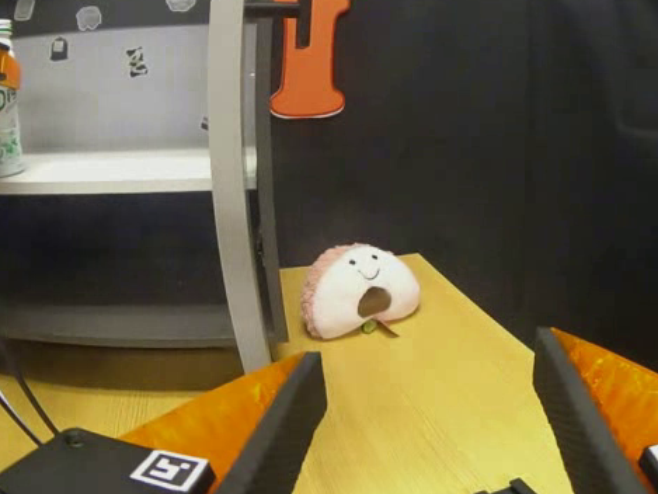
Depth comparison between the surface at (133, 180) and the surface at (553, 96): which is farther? the surface at (553, 96)
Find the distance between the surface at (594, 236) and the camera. 932 mm
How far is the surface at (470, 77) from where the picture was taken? 936 mm
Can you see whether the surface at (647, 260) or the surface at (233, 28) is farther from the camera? the surface at (647, 260)
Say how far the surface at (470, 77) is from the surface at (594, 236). 531 mm
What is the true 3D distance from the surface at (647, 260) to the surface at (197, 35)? 1058 mm
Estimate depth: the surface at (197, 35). 662 mm
